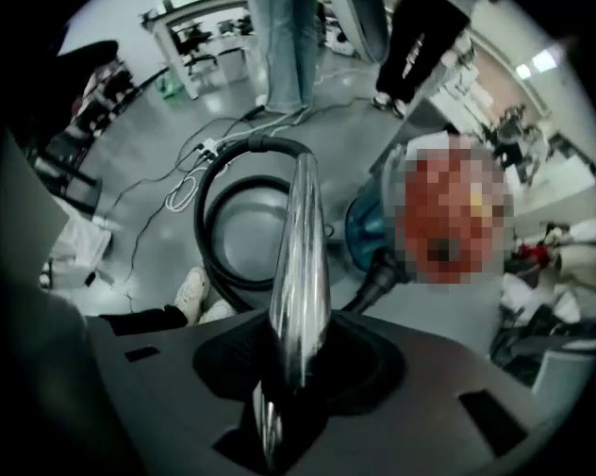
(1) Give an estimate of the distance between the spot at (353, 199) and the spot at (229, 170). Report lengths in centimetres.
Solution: 56.5 centimetres
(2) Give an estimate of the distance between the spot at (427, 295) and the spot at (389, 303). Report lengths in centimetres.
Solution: 22.9 centimetres
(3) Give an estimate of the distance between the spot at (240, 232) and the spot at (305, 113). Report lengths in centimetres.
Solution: 75.2 centimetres
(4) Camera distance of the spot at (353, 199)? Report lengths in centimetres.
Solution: 56.6 centimetres
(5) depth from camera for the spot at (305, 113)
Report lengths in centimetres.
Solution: 66.9 centimetres
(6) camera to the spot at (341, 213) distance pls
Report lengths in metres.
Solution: 0.553 metres
